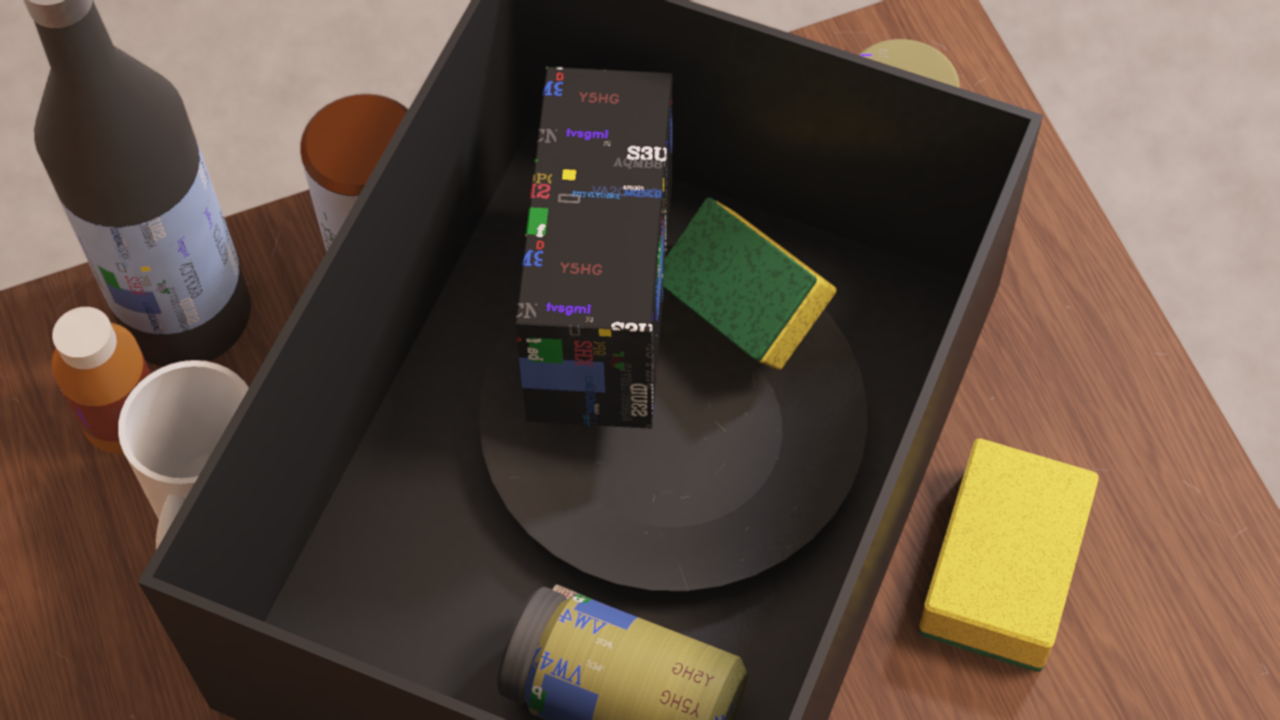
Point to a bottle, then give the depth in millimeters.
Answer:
(96, 372), 1123 millimeters

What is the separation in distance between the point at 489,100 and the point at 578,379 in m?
0.190

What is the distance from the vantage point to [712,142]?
3.994 ft

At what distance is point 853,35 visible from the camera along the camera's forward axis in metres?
1.320

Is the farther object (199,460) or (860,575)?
(199,460)

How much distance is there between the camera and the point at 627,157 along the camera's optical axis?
111.0 centimetres

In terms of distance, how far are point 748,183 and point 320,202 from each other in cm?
25.1

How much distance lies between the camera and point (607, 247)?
1.080m

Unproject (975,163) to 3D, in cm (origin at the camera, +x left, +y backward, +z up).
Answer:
(-17.8, -113.3, 10.4)

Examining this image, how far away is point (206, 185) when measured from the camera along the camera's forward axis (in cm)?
111.7

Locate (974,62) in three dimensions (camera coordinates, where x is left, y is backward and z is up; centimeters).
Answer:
(-20.5, -130.8, 18.2)

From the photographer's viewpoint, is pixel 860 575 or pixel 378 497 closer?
pixel 860 575

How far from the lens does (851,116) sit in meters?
1.142

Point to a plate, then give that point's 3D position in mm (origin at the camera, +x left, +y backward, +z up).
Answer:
(698, 466), at (-32, -1172, -58)

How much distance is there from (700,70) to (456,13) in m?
1.383

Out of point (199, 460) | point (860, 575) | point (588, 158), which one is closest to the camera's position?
point (860, 575)

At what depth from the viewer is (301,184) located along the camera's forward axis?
2.389 meters

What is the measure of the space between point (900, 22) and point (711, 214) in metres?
0.229

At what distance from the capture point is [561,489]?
1.162m
